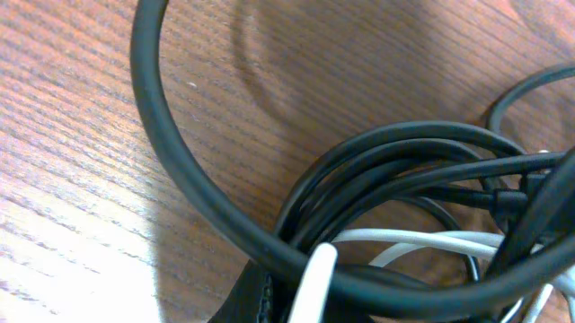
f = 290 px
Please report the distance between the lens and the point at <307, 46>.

about 103 millimetres

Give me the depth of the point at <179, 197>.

about 96 millimetres

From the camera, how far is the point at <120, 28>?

about 92 millimetres

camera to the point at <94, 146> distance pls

about 91 millimetres

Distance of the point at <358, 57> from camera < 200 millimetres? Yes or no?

yes

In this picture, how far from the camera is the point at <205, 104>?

about 97 millimetres

